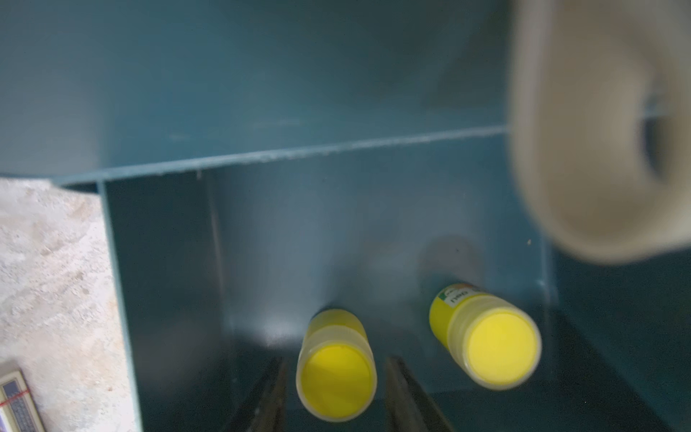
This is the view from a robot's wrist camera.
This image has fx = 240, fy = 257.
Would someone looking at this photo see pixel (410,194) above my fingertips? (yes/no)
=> Yes.
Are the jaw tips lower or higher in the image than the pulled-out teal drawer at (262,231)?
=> Lower.
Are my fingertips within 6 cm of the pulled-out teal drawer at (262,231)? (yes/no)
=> No.
